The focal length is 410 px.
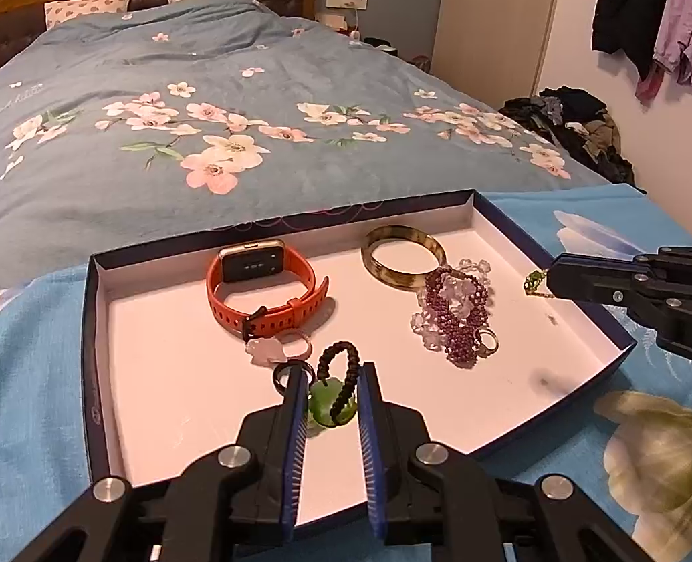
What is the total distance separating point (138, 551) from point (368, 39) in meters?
2.59

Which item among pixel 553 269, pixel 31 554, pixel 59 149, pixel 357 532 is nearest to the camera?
pixel 31 554

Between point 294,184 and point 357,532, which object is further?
point 294,184

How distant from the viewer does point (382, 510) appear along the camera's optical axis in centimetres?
7.0

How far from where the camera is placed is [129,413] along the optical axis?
0.18 m

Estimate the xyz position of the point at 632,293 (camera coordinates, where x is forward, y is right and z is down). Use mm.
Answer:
(148, 125, 6)

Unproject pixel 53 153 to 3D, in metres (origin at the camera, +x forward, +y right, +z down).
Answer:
(0.448, -0.407, -0.177)

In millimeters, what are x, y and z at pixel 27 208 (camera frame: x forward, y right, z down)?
(370, -370, -82)

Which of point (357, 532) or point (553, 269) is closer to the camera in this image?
point (357, 532)

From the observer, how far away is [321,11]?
6.427ft

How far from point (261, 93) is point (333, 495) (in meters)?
0.87

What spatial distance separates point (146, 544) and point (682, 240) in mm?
587

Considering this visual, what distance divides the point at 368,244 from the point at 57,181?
394mm

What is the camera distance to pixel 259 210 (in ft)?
1.48

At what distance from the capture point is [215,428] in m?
0.18

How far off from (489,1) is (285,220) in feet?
7.54

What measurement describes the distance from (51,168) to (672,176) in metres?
1.86

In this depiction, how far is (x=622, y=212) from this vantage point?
41.9 cm

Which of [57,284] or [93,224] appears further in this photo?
[93,224]

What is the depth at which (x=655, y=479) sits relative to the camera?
173mm

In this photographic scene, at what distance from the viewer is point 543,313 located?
0.27 metres

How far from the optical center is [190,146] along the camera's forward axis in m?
0.50

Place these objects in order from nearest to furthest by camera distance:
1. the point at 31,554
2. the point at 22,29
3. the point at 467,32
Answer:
the point at 31,554 < the point at 22,29 < the point at 467,32
